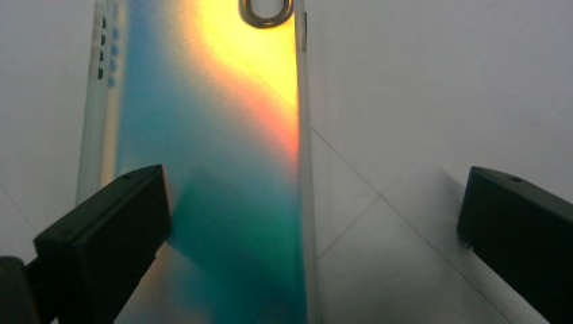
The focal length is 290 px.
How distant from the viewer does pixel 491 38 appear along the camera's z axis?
0.106 metres

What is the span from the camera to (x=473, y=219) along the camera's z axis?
7.8 cm

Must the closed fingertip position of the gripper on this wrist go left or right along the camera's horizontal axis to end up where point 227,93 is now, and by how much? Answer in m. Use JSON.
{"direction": "left", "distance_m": 0.030}

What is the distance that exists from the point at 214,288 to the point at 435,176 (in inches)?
3.22

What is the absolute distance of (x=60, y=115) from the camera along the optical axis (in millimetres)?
107

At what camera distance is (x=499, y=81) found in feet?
0.339

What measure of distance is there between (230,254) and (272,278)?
16mm

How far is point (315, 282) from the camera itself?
0.307 ft

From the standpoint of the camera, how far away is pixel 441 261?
3.67 inches

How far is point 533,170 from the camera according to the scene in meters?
0.097

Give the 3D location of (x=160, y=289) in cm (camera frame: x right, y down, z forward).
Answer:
(-4.1, 4.2, 9.5)

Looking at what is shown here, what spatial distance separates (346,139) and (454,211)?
0.042m

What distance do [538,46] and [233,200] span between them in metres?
0.122

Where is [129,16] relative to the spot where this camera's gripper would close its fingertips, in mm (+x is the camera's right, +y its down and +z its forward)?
(-70, -63, 1)

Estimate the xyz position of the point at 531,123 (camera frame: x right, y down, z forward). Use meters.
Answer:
(0.085, -0.013, 0.100)

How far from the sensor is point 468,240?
0.081 meters

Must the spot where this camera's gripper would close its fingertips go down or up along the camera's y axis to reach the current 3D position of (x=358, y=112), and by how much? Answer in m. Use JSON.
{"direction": "up", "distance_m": 0.024}

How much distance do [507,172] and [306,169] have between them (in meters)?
0.067

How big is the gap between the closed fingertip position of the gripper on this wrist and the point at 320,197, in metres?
0.015

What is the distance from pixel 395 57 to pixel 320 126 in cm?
3.8

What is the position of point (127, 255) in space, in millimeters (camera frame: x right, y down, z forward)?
(-36, 21, 66)

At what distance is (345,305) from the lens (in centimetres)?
9.2
